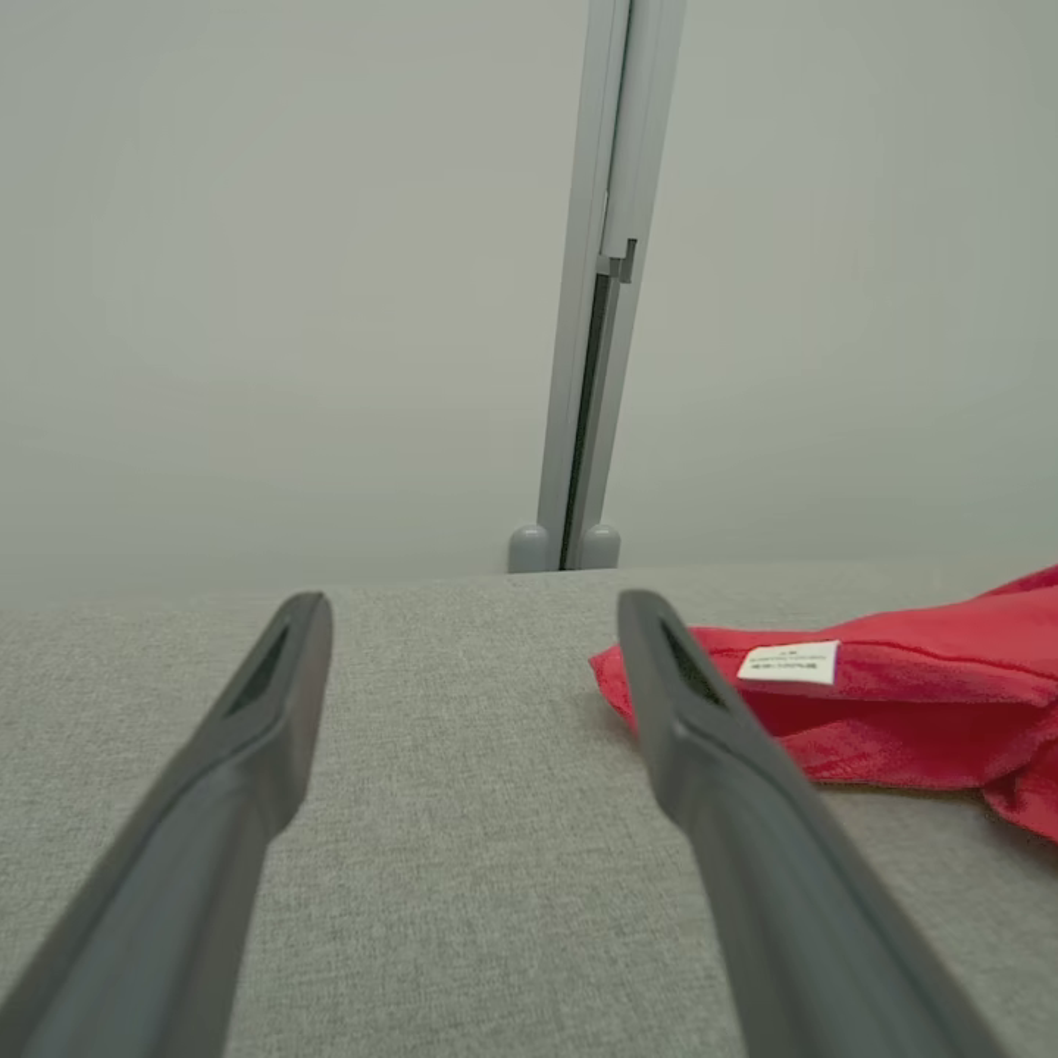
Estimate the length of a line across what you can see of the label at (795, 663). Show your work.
Real size ≈ 2.9 cm
Edges: (741, 663), (835, 663)
Size in the image = 835 - 741 = 94 px
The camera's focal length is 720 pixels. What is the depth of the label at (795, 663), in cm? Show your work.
Distance = focal length * real size / size in the image = 720 * 2.9 / 94 = 22.2 cm
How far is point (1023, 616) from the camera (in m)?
0.24
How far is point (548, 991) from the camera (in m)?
0.17
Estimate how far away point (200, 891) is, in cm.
6.4
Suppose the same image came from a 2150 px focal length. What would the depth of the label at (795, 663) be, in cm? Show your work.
Distance = focal length * real size / size in the image = 2150 * 2.9 / 94 = 66.3 cm
